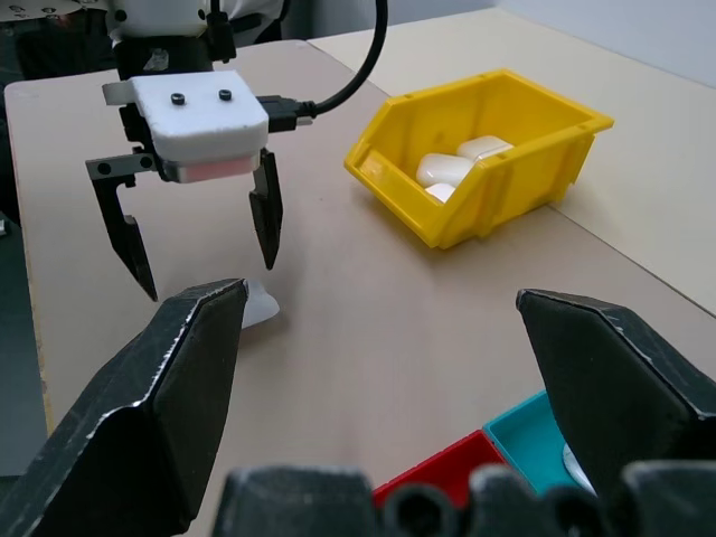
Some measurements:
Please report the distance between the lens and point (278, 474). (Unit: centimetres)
4.9 cm
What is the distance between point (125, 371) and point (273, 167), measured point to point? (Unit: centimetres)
19.7 cm
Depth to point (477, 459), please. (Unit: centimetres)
20.5 cm
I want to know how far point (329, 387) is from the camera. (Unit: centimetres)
24.5 cm
